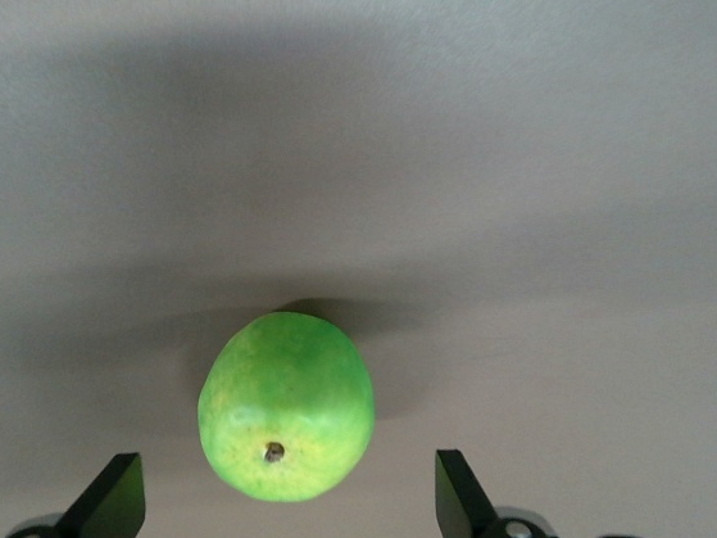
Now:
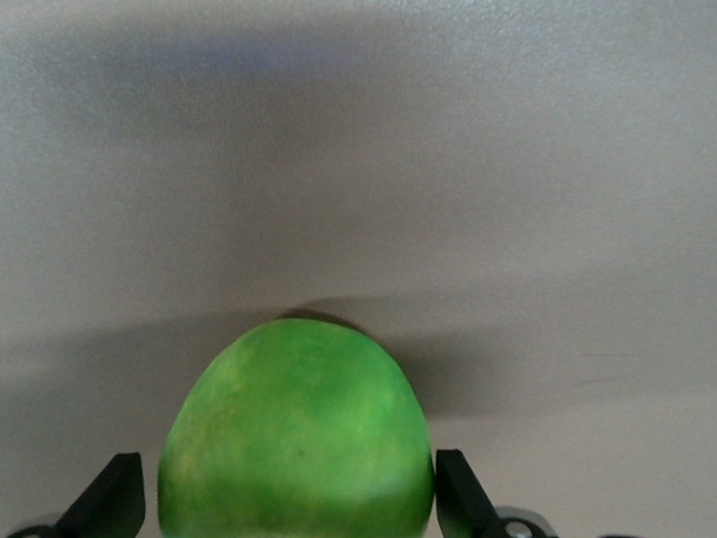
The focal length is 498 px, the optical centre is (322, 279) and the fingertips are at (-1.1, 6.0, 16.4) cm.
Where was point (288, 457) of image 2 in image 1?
[284, 390]
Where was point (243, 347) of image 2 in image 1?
[253, 329]
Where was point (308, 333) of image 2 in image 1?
[294, 321]
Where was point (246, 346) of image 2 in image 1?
[255, 328]
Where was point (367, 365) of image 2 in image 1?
[331, 341]
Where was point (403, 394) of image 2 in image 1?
[353, 359]
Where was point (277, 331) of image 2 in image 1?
[275, 320]
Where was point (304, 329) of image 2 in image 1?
[292, 318]
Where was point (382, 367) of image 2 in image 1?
[341, 343]
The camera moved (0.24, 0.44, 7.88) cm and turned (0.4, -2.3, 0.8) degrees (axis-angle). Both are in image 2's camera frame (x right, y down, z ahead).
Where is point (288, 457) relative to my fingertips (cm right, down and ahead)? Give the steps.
Match in image 1: (284, 390)
Lens distortion: small
With the camera's turn undone = (284, 390) rotated by (-0.4, 2.3, -0.8) degrees = (306, 394)
Disparity in y = 394 - 457 = -63 px
Pixels from centre = 394 - 279 = 115 px
Depth = (focal length × move down - pixels from centre × move ahead) / disparity = (498 × 0.44 - 115 × 7.88) / (-63) = (219.12 - 906.2) / (-63) = -687.08 / (-63) = 10.9 cm
Right of the camera = (x - centre x) × depth / focal length = (288 - 322) × 10.9 / 498 = -0.7 cm
Down from the camera = (y - centre y) × depth / focal length = (457 - 279) × 10.9 / 498 = 3.9 cm
From the fingertips = (right, down, depth) - fingertips = (-0.7, 3.9, 10.9) - (-1.1, 6.0, 16.4) = (0.4, -2.1, -5.5) cm
If I closed now, would that point be between the fingertips? no
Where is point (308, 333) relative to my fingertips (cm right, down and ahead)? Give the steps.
Match in image 1: (294, 321)
Lens distortion: small, but the parallax is too slight for a reliable depth
Estimated depth ≈ 14.9 cm
Right of the camera = (x - centre x) × depth / focal length = (308 - 322) × 14.9 / 498 = -0.4 cm
Down from the camera = (y - centre y) × depth / focal length = (333 - 279) × 14.9 / 498 = 1.6 cm
From the fingertips = (right, down, depth) - fingertips = (-0.4, 1.6, 14.9) - (-1.1, 6.0, 16.4) = (0.7, -4.4, -1.5) cm
If I closed now, would that point be between the fingertips? no
